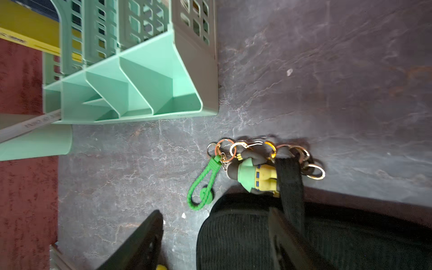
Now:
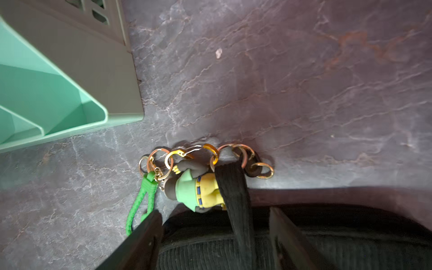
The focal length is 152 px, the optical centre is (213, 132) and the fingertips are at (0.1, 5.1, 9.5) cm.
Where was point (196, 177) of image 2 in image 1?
[256, 165]
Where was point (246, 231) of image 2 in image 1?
[299, 211]
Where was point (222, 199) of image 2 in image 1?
[276, 186]
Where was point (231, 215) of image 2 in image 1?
[284, 197]
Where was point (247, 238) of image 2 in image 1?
[299, 217]
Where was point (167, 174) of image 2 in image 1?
[230, 159]
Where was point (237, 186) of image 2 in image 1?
[294, 176]
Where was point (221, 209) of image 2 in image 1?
[272, 196]
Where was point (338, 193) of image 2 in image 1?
[389, 206]
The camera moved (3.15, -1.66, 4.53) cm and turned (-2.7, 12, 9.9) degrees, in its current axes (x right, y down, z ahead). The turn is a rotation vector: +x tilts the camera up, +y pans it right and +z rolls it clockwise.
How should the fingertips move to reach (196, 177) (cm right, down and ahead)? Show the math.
Match in image 1: (256, 165)
Lens distortion: small
With the camera's turn undone = (256, 165) rotated by (2.7, -12, -9.9) degrees = (227, 152)
Disparity in x = 227 - 196 = 31 px
Pixels from centre = 227 - 213 = 14 px
Depth = (focal length · move right - pixels from centre · move ahead) / disparity = (152 · 3.15 - 14 · 4.53) / 31 = (478.8 - 63.42) / 31 = 415.38 / 31 = 13.4 cm
Right of the camera ≈ -1.5 cm
Down from the camera ≈ 3.7 cm
Offset = (right, down, depth) - fingertips = (-1.5, 3.7, 13.4) - (0.1, 5.1, 9.5) = (-1.6, -1.4, 3.9) cm
Between the fingers? no
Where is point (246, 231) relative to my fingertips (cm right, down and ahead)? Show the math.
Match in image 1: (299, 211)
Lens distortion: small
With the camera's turn undone = (299, 211) rotated by (2.7, -12, -9.9) degrees = (270, 184)
Disparity in y = 184 - 231 = -47 px
Pixels from centre = 184 - 132 = 52 px
Depth = (focal length · move down - pixels from centre · move ahead) / disparity = (152 · (-1.66) - 52 · 4.53) / (-47) = (-252.32 - 235.56) / (-47) = -487.88 / (-47) = 10.4 cm
Right of the camera ≈ 2.3 cm
Down from the camera ≈ 6.4 cm
Offset = (right, down, depth) - fingertips = (2.3, 6.4, 10.4) - (0.1, 5.1, 9.5) = (2.2, 1.3, 0.9) cm
Between the fingers? maybe
